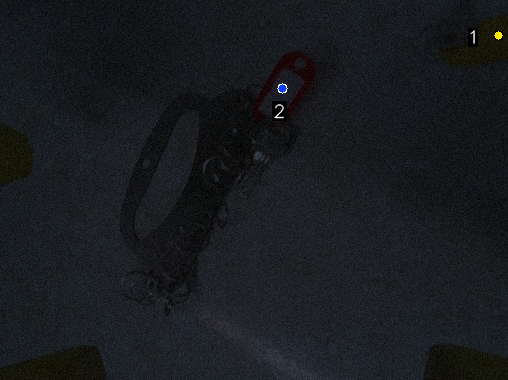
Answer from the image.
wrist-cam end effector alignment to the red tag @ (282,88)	Right: 1.1 centimetres and up: 5.3 centimetres.
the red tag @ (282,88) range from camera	20.6 centimetres.
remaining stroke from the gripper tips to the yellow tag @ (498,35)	13.0 centimetres.
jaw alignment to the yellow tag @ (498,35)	Right: 11.5 centimetres and up: 8.0 centimetres.
